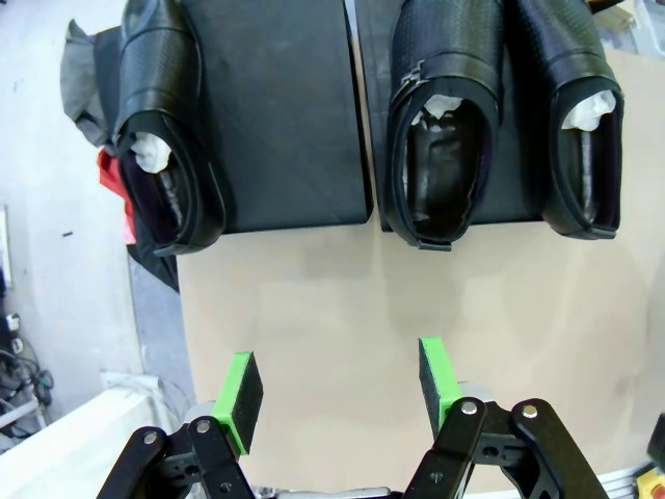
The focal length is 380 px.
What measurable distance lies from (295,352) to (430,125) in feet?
0.992

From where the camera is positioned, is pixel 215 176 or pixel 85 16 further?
pixel 85 16

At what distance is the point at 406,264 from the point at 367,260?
4.4cm

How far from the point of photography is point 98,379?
163.4 centimetres

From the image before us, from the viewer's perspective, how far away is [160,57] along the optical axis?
26.8 centimetres

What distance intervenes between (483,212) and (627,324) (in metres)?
0.270

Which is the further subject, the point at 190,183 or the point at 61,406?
the point at 61,406

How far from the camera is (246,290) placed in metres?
0.448

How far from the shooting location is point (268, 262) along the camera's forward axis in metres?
0.439

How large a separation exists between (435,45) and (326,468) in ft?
1.650

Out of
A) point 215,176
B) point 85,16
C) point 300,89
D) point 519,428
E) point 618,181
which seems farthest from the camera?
point 85,16

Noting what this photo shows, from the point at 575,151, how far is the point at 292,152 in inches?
10.03

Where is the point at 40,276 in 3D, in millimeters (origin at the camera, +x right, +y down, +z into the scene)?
(-1644, 113, 1637)

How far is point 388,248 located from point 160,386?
1.565 m

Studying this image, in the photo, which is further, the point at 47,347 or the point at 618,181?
the point at 47,347

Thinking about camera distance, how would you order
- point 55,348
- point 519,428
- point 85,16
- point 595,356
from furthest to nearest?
point 55,348
point 85,16
point 595,356
point 519,428

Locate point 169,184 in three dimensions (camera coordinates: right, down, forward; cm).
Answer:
(-15.3, -6.5, 32.1)

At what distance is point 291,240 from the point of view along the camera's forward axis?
431 mm

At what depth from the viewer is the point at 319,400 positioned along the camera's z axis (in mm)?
451

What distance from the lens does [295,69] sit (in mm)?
311

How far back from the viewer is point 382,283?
420 millimetres

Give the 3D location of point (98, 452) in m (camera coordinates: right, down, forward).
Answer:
(-0.953, 0.788, 1.150)

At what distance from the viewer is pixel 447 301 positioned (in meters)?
0.411
